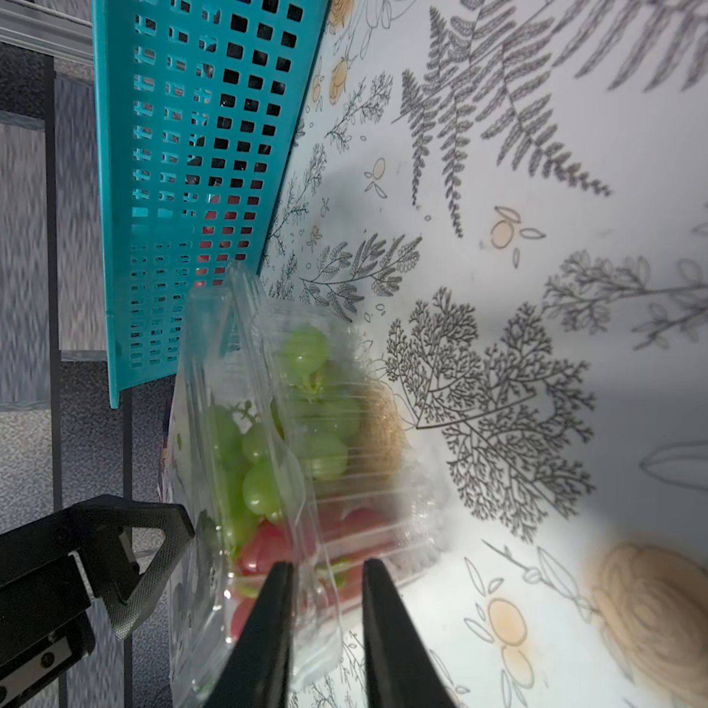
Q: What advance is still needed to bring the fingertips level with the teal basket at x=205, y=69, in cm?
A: About 17.4 cm, forward only.
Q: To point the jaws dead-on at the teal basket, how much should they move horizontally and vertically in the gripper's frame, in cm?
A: I'd say 6.0 cm left and 11.9 cm up.
